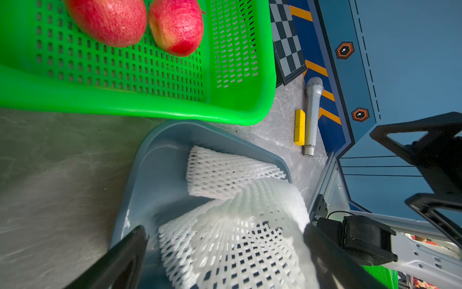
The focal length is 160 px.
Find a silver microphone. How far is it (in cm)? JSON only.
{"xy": [315, 87], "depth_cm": 47.7}
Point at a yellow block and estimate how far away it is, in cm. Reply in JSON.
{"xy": [300, 115], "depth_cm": 44.3}
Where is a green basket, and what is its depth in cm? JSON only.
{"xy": [61, 72], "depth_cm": 14.4}
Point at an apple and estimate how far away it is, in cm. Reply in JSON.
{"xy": [113, 21], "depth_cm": 13.6}
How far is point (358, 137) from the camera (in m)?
0.56
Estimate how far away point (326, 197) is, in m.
0.54
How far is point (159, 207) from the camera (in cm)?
19.0
